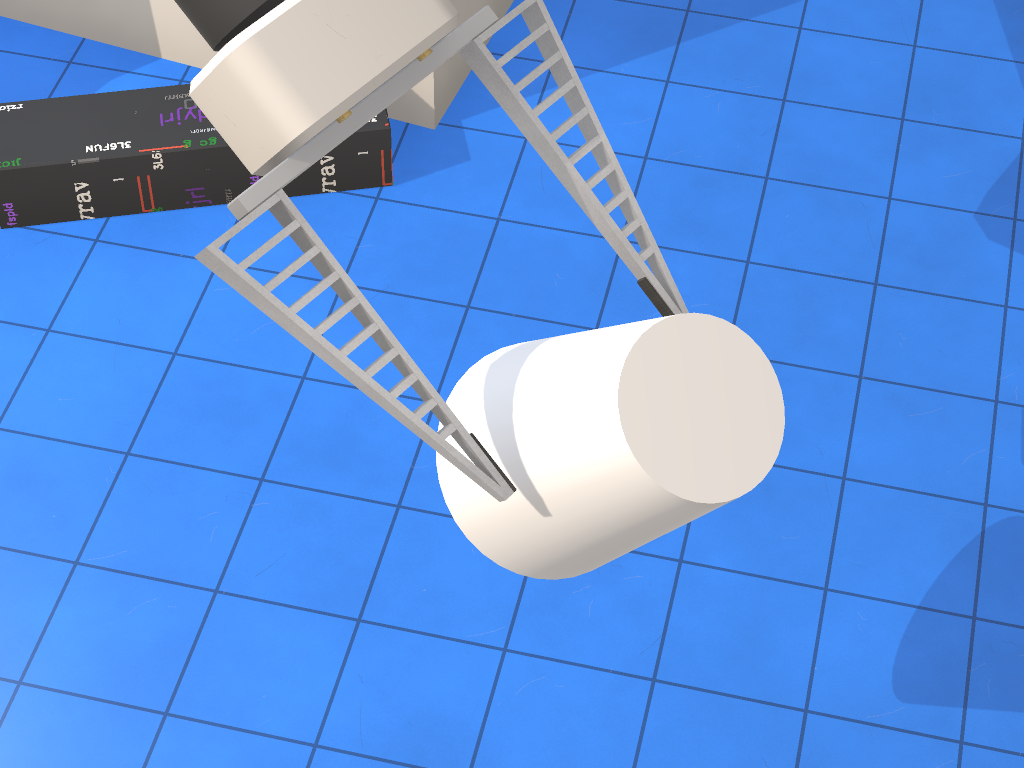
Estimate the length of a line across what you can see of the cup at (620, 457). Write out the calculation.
True size ≈ 6.9 cm
Opposite edges: (560, 336), (660, 536)
Apparent size = √((660 − 560)² + (536 − 336)²) = 224 px
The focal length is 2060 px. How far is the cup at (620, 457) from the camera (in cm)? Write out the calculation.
Depth = focal length × true size ÷ apparent size = 2060 × 6.9 ÷ 224 = 63.5 cm
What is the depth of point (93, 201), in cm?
95.8
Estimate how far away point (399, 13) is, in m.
0.60
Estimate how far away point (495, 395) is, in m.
0.64
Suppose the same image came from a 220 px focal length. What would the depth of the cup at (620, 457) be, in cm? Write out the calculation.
Depth = focal length × true size ÷ apparent size = 220 × 6.9 ÷ 224 = 6.8 cm
